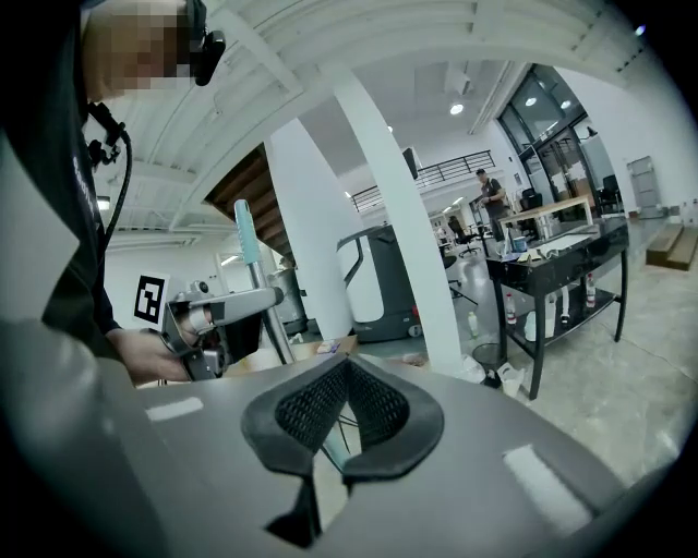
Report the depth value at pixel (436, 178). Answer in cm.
About 550 centimeters from the camera.
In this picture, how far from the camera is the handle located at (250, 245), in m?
Roughly 0.20 meters.
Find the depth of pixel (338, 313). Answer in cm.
Its depth is about 167 centimeters.
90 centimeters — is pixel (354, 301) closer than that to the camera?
no
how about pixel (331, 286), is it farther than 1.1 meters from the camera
yes
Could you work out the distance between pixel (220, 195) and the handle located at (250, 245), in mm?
Around 2667 millimeters, point to point.
